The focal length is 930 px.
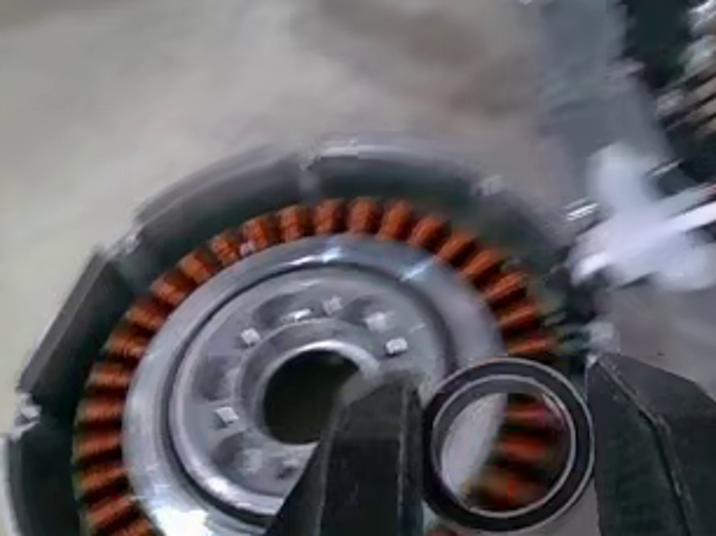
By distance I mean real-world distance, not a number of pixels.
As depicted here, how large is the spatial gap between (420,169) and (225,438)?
59 millimetres

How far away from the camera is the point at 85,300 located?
0.165 metres

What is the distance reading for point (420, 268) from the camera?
0.502 feet

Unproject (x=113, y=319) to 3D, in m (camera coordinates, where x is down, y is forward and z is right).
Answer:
(0.009, 0.169, -0.043)

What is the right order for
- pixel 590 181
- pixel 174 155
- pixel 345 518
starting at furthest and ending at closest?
pixel 174 155 → pixel 590 181 → pixel 345 518

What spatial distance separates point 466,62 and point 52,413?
120mm

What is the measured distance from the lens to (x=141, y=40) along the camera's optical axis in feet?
0.820

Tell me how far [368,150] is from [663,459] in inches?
4.28

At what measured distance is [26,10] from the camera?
0.887ft

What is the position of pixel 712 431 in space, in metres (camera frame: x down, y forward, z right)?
(0.014, 0.076, 0.030)

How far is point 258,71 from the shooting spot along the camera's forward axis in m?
0.232

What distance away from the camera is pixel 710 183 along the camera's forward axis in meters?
0.113

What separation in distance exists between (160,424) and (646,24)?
0.094 metres

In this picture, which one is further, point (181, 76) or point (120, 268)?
point (181, 76)

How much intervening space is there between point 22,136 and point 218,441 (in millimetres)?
126

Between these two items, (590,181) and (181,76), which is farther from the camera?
(181,76)

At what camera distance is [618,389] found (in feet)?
0.284

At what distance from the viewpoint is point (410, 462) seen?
8.0cm

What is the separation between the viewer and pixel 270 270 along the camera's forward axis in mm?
160

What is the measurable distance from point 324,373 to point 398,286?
1.9 centimetres

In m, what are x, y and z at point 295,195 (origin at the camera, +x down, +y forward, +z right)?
(-0.013, 0.175, -0.011)

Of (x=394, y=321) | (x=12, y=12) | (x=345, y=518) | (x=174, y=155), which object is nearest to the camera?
(x=345, y=518)
